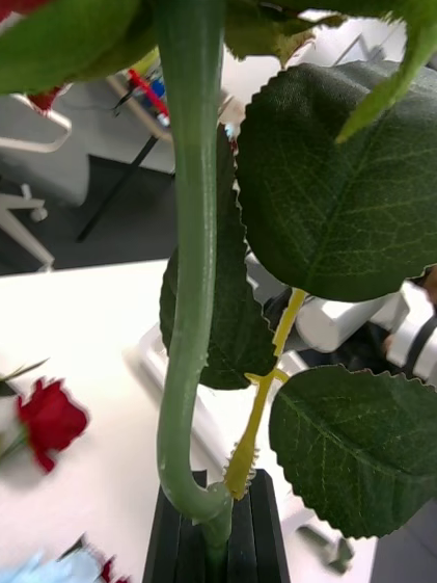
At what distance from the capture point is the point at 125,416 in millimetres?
591

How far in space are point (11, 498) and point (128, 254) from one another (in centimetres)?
192.5

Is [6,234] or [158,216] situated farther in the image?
[158,216]

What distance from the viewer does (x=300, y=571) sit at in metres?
0.617

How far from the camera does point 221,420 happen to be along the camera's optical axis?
71.7cm

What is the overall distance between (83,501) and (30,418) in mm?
119

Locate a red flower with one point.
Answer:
[185, 255]

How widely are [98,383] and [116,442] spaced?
0.090 metres

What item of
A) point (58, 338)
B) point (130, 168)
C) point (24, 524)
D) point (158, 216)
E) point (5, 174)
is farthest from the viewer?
point (158, 216)

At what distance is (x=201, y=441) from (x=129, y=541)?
18.2 centimetres

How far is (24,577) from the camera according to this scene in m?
0.313

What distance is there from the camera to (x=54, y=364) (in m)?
0.567

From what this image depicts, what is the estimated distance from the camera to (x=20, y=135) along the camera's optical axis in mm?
1319

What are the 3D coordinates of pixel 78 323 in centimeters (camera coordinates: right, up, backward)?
(-22.3, -5.1, -64.9)

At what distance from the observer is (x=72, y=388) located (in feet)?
1.842

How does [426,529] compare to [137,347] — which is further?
[426,529]

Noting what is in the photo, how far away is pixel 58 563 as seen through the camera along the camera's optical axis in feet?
1.067

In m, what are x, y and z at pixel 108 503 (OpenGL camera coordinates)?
(-0.131, -0.251, -0.489)
